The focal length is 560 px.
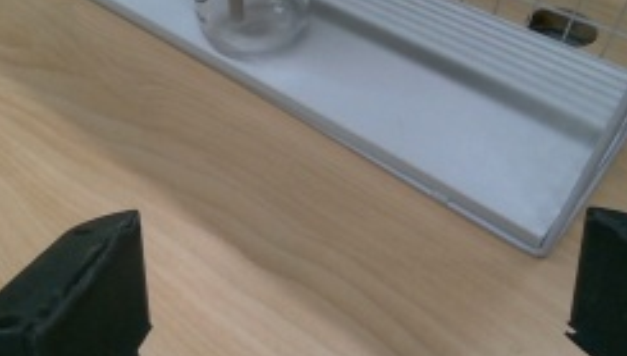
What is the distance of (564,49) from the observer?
13.93 inches

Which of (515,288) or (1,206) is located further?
(1,206)

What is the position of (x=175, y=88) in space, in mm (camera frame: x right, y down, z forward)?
(-89, -57, 357)

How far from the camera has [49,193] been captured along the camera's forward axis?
300 mm

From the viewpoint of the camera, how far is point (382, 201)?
0.970 feet

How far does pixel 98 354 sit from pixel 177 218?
21.7 centimetres

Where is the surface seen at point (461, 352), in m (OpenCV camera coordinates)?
(0.065, 0.076, 0.241)

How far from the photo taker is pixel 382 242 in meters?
0.278

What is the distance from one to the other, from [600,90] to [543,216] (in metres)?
0.107

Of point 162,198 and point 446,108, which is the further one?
point 446,108

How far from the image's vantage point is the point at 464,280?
0.867 ft

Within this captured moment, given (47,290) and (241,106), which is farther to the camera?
(241,106)

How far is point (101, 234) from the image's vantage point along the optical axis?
0.085 m

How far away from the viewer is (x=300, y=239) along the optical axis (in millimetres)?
280

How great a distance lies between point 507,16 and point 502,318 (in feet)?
0.797

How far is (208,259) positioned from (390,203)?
9.9 centimetres

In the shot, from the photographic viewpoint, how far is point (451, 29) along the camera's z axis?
368mm

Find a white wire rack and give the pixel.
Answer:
(487, 134)
